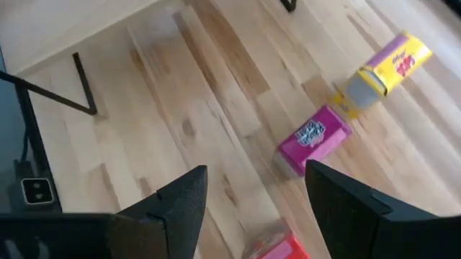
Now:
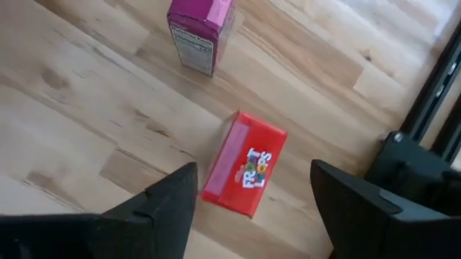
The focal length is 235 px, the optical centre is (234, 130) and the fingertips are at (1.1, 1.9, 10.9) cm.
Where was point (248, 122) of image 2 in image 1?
[294, 246]
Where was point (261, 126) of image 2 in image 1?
[302, 253]
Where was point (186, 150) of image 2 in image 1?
[242, 223]
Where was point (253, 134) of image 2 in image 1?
[293, 255]
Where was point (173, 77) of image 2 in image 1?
[262, 165]
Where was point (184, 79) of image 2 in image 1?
[268, 170]
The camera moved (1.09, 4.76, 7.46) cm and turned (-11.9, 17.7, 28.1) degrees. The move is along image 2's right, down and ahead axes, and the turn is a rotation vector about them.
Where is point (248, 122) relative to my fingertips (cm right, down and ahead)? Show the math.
Same point in image 1: (294, 246)
Lens distortion: small
With the camera's turn undone = (294, 246) rotated by (11.9, -17.7, -28.1) degrees = (252, 167)
Parallax in y = 167 - 122 = 45 px
Pixels from centre = 167 - 130 = 37 px
Depth = (focal length * move down - pixels from centre * move ahead) / parallax = (235 * 4.76 - 37 * 7.46) / 45 = (1118.6 - 276.02) / 45 = 842.58 / 45 = 18.7 cm
Right of the camera = (x - centre x) * depth / focal length = (248 - 234) * 18.7 / 235 = 1.1 cm
Down from the camera = (y - centre y) * depth / focal length = (122 - 130) * 18.7 / 235 = -0.6 cm
From the fingertips = (right, down, depth) - fingertips = (1.1, -0.6, 18.7) - (1.1, 1.9, 10.9) = (0.0, -2.5, 7.8) cm
Between the fingers? no
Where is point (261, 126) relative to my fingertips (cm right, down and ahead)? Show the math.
Same point in image 1: (302, 253)
Lens distortion: small
With the camera's turn undone = (302, 253) rotated by (11.9, -17.7, -28.1) degrees = (260, 169)
Parallax in y = 169 - 126 = 43 px
Pixels from centre = 169 - 130 = 39 px
Depth = (focal length * move down - pixels from centre * move ahead) / parallax = (235 * 4.76 - 39 * 7.46) / 43 = (1118.6 - 290.94) / 43 = 827.66 / 43 = 19.2 cm
Right of the camera = (x - centre x) * depth / focal length = (261 - 234) * 19.2 / 235 = 2.2 cm
Down from the camera = (y - centre y) * depth / focal length = (126 - 130) * 19.2 / 235 = -0.3 cm
From the fingertips = (right, down, depth) - fingertips = (2.2, -0.3, 19.2) - (1.1, 1.9, 10.9) = (1.1, -2.2, 8.3) cm
Between the fingers? no
